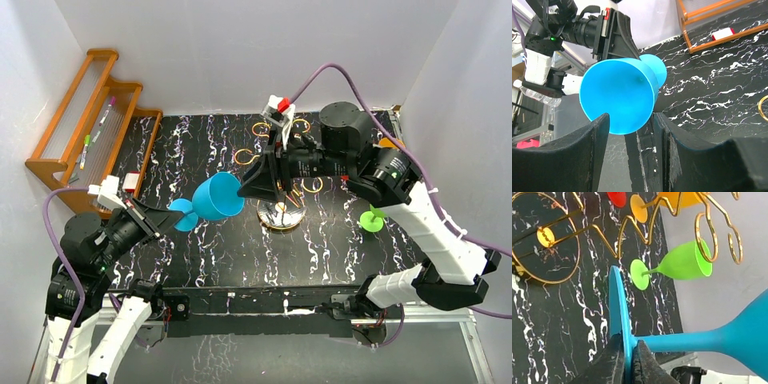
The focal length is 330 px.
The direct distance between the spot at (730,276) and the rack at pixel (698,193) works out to 0.545m.
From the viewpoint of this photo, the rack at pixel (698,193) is 0.364m away.
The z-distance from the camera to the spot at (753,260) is 0.842m.
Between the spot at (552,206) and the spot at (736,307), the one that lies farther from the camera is the spot at (736,307).
